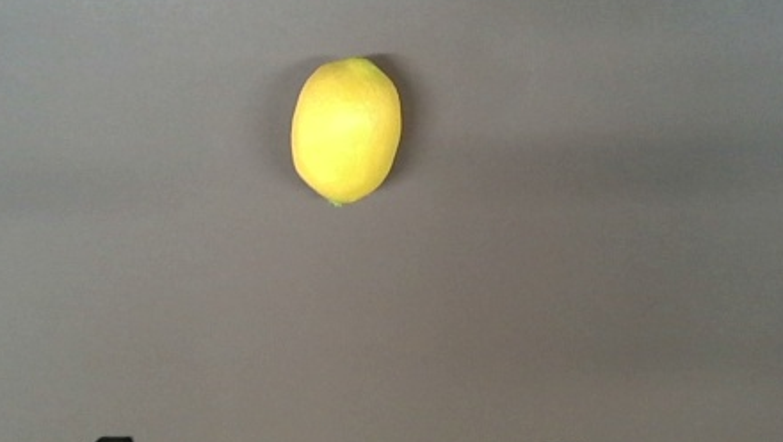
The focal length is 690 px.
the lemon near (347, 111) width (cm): 6.0
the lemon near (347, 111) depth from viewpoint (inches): 14.8
